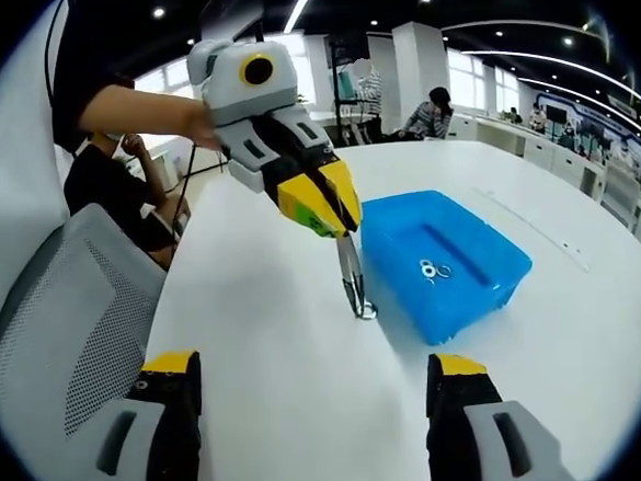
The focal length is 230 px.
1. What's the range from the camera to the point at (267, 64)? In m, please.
0.136 m from the camera.
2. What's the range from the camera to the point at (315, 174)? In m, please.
0.157 m from the camera.
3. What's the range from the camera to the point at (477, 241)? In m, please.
0.215 m from the camera.
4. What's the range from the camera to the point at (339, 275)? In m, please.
0.244 m from the camera.
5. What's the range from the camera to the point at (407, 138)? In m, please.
2.015 m from the camera.
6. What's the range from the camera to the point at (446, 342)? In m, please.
0.159 m from the camera.
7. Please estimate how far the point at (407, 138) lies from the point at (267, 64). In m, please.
About 2.255 m apart.
